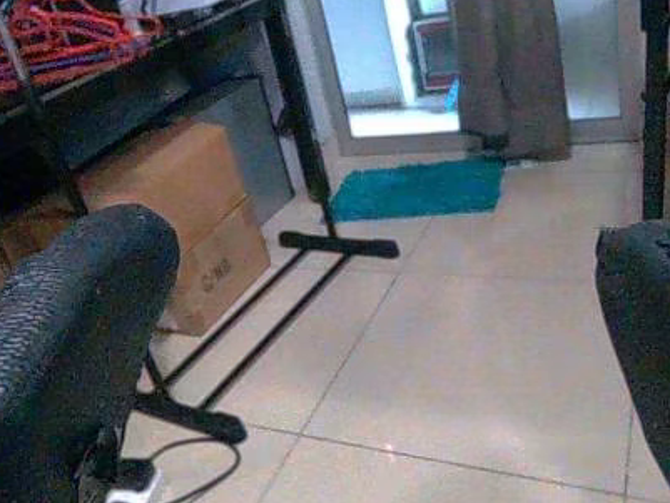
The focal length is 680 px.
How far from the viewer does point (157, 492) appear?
1.152m

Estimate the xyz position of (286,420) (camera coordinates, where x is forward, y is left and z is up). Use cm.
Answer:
(123.1, 8.4, -29.7)

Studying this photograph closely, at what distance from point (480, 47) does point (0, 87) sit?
3.517 ft

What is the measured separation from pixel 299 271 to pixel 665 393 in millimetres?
1553

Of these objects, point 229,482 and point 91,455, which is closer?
point 91,455

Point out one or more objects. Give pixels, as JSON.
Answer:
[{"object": "teal mat", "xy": [415, 187]}]

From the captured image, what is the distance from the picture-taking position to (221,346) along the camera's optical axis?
1453 mm

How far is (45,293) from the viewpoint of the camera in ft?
0.224

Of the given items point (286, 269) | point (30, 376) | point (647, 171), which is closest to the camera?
point (30, 376)

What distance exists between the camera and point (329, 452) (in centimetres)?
115.1

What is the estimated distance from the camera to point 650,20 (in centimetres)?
83.5

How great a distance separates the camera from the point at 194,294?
145.5 centimetres

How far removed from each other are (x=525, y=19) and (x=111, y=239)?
1.641m

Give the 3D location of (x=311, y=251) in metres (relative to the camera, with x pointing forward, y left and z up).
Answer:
(1.689, 0.056, 0.000)

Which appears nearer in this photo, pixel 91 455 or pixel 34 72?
pixel 91 455

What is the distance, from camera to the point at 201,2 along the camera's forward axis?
1.416 meters

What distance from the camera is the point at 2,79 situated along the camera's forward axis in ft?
3.454

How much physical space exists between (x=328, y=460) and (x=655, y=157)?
68.0cm
